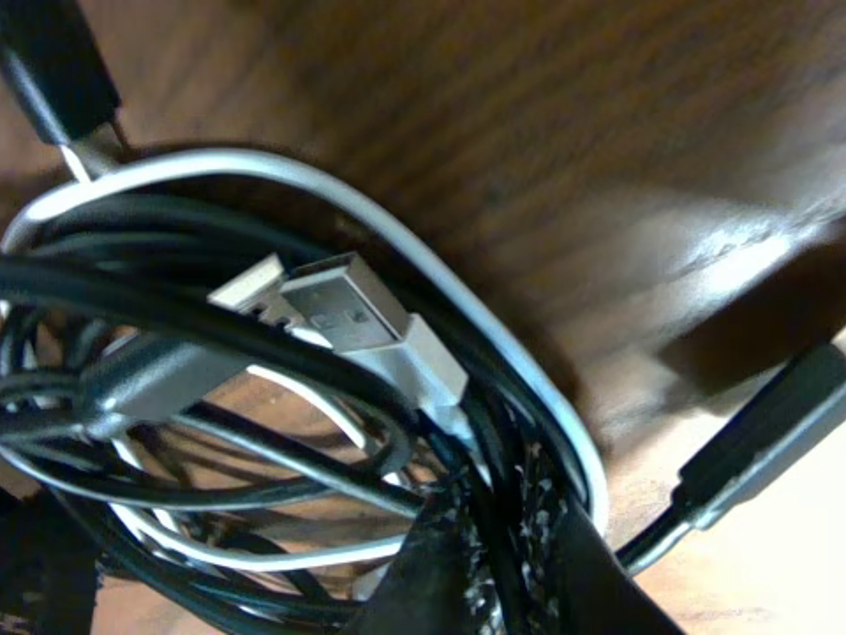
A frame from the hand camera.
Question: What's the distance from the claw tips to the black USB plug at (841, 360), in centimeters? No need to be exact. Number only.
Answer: 6

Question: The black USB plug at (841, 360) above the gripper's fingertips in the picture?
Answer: yes

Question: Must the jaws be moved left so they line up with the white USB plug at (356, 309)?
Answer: yes

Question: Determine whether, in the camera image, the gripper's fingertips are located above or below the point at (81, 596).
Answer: above

